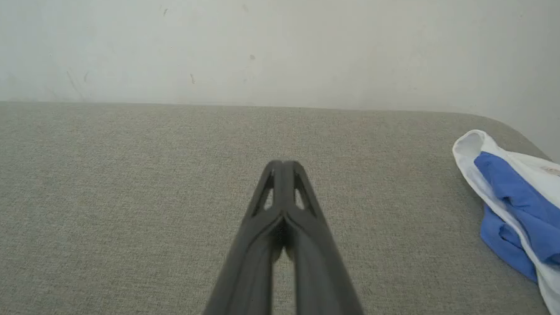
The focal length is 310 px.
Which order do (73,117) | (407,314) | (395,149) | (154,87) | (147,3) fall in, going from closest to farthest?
(407,314) < (395,149) < (73,117) < (147,3) < (154,87)

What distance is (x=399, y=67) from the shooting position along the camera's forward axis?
21.66 inches

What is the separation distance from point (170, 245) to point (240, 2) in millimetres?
418

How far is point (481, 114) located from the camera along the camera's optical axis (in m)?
0.595

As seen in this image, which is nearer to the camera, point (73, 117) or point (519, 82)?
point (73, 117)

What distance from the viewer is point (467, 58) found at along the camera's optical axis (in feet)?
1.737

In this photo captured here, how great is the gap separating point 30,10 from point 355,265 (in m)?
0.696

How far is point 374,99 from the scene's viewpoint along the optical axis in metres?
0.595

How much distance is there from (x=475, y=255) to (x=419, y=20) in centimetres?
40.4

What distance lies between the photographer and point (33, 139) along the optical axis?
1.255ft

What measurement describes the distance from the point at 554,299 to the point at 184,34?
0.592 m

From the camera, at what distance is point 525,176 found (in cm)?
26.1

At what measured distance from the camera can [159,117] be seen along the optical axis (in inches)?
17.00

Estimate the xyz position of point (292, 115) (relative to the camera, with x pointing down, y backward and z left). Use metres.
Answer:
(-0.060, -0.438, -0.017)

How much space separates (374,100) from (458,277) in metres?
0.417

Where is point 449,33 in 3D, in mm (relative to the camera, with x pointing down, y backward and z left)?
(-215, -505, -295)

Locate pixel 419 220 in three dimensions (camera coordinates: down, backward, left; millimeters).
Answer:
(57, -278, -125)

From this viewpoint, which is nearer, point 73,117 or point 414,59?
point 73,117

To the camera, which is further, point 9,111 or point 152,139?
point 9,111

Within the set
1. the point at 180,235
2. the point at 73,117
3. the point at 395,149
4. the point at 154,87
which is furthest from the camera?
the point at 154,87

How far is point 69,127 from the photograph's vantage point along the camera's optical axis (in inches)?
16.16

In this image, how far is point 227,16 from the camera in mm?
518

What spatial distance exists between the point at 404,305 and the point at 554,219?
143 mm
